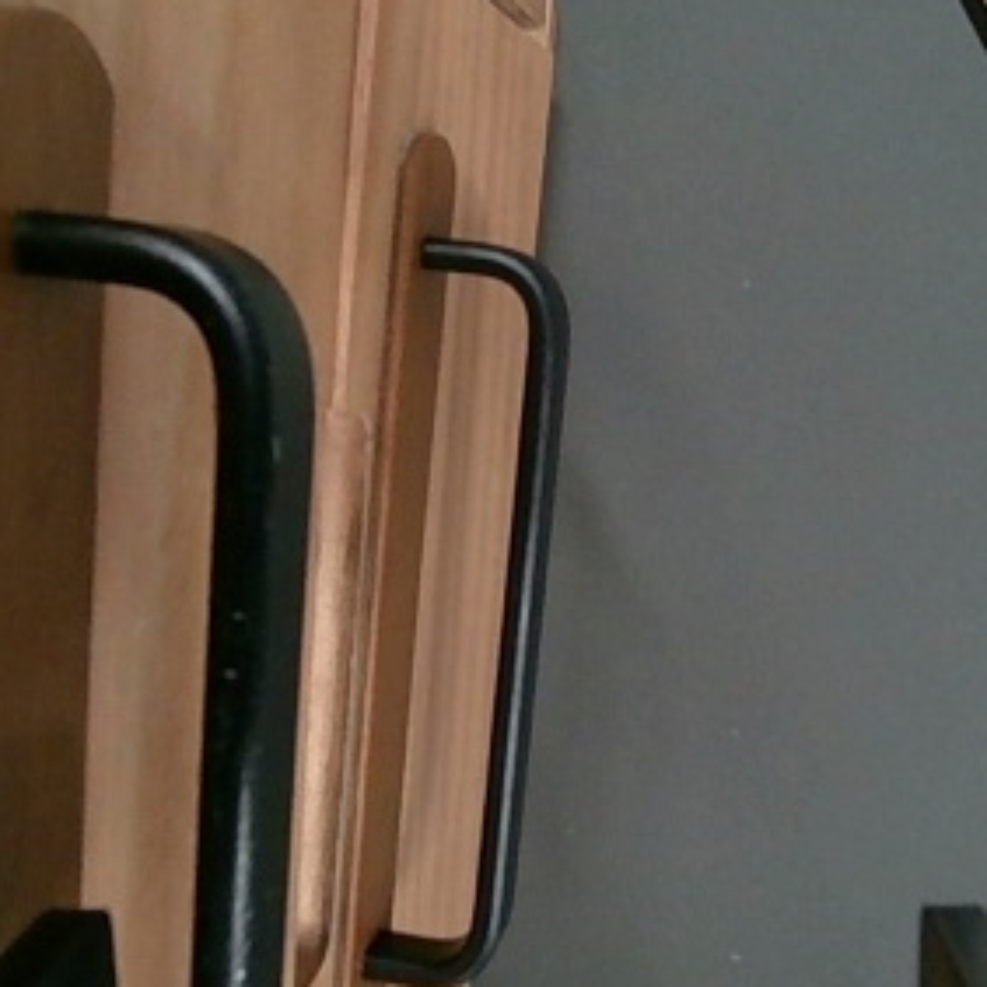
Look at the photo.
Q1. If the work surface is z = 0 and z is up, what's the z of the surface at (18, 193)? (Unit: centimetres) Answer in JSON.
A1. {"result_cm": 27.7}

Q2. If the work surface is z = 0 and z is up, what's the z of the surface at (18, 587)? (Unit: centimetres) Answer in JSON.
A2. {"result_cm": 27.7}

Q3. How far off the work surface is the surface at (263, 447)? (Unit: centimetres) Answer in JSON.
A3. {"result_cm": 27.6}

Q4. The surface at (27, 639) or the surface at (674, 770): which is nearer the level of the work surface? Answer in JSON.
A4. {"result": "surface at (674, 770)"}

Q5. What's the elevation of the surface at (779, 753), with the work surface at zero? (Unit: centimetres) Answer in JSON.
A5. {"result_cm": 0.0}

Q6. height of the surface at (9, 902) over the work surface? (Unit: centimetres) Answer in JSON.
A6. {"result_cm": 27.8}

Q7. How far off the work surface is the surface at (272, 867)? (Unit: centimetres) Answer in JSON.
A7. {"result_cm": 27.5}

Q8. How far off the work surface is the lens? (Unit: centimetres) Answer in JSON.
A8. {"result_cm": 41.3}

